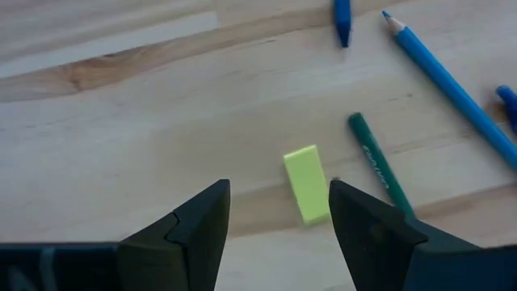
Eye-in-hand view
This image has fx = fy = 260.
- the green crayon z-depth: 15.7 cm
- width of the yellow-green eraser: 2.2 cm
